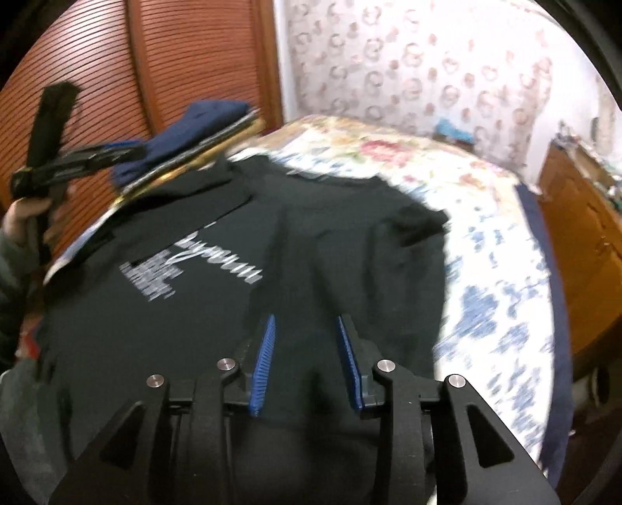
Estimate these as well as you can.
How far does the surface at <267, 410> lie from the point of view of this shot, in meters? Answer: 0.129
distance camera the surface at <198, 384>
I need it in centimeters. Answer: 6.4
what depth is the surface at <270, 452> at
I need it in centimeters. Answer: 10.7
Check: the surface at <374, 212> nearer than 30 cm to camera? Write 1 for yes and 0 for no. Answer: 1
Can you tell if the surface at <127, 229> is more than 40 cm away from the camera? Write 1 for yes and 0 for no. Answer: 0
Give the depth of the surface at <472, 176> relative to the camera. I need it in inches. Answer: 33.8
